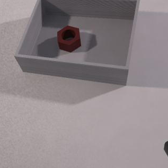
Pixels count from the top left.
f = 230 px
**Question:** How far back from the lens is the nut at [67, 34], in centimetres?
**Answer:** 41.2 centimetres

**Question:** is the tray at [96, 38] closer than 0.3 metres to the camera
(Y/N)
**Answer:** N

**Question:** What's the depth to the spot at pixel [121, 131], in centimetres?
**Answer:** 32.7 centimetres

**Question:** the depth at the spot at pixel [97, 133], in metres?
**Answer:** 0.328 metres

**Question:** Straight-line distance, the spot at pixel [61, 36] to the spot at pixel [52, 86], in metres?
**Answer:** 0.089 metres

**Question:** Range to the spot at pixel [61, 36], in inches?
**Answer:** 15.5 inches

